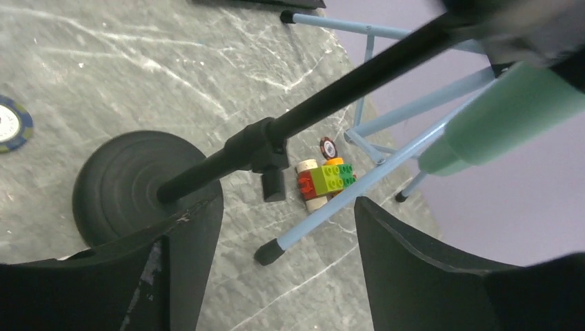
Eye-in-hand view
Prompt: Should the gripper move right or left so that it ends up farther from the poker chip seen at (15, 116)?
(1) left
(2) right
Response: (2)

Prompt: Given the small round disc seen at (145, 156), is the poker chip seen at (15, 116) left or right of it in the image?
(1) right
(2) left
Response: (2)

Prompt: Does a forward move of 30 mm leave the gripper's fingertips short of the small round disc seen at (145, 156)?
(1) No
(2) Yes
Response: (2)

